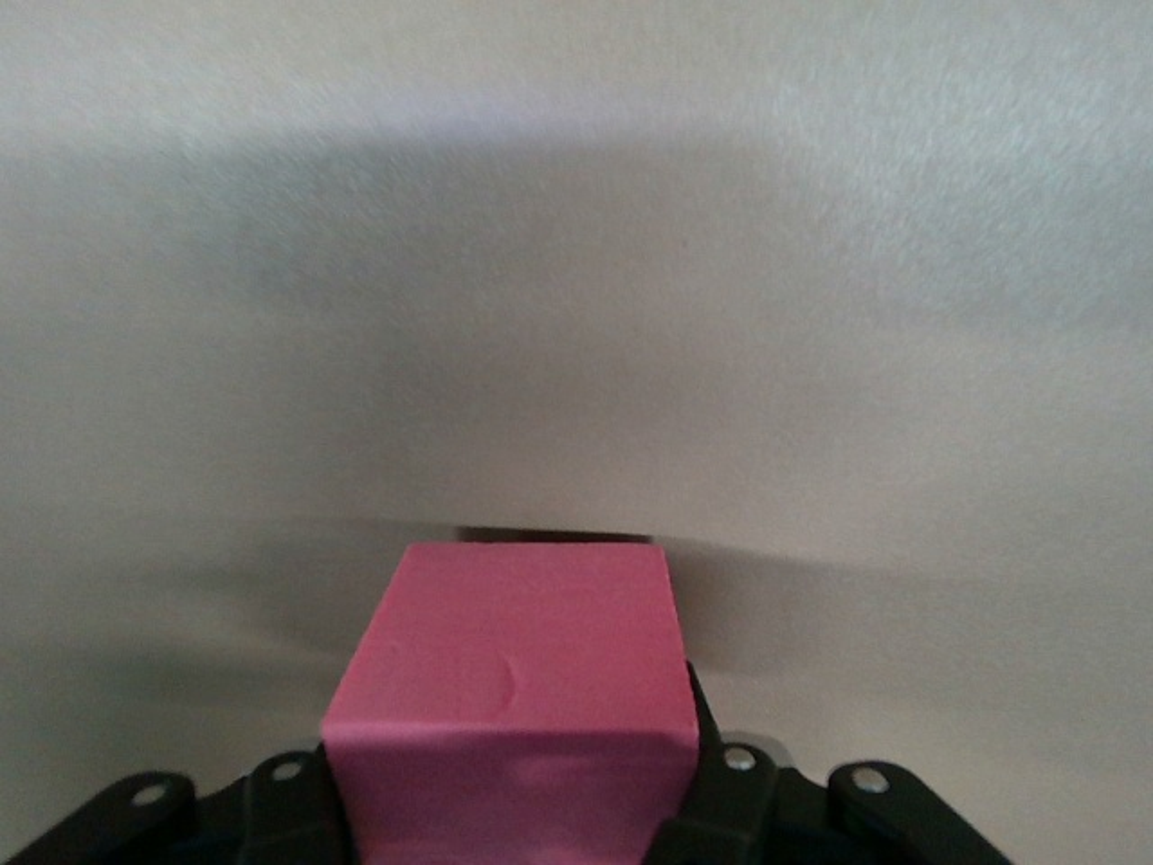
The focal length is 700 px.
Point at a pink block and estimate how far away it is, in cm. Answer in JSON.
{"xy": [510, 725], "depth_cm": 11.4}
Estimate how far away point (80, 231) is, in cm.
16.2
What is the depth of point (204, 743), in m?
0.214
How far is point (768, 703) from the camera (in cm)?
17.9
